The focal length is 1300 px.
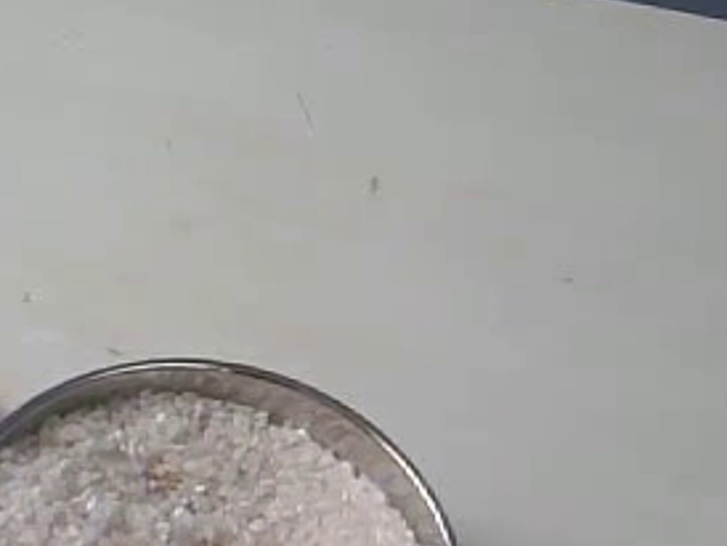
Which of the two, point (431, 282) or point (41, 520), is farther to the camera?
point (431, 282)

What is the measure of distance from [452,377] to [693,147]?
0.615 feet

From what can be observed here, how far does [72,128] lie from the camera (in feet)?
1.79

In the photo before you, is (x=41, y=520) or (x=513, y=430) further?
(x=513, y=430)

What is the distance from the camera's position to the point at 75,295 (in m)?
0.48

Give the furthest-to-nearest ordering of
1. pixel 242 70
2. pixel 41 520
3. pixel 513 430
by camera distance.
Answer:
pixel 242 70, pixel 513 430, pixel 41 520

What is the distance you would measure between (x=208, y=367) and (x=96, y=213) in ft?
0.51

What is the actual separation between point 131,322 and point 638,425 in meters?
0.18

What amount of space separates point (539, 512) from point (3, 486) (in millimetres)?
185

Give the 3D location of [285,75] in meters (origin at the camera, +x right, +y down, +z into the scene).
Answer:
(-0.036, -0.089, 0.595)

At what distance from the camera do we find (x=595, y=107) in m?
0.61

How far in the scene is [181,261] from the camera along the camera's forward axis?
49.9 centimetres

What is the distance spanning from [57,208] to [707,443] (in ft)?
0.84

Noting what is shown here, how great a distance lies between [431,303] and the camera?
1.651ft

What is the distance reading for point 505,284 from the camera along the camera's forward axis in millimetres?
517

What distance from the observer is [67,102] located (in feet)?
1.83

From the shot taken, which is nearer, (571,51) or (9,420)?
(9,420)

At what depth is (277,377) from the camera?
38.0cm

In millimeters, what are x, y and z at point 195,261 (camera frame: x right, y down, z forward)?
(-65, -5, 500)

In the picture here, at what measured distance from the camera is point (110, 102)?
563 mm

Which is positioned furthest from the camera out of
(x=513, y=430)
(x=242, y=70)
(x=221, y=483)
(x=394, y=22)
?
(x=394, y=22)

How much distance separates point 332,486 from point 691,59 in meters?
0.36

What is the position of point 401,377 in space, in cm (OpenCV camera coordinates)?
(1.4, 3.8, 47.4)
